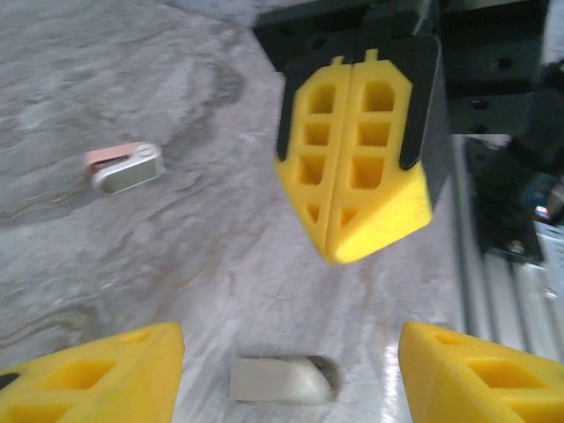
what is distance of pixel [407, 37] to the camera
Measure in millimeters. 102 mm
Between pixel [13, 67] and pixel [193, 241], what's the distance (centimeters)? 34.5 cm
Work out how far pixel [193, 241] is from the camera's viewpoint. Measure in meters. 0.309 m
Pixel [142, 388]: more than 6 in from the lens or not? no
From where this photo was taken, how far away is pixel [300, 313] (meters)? 0.283 m
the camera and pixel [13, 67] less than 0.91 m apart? yes
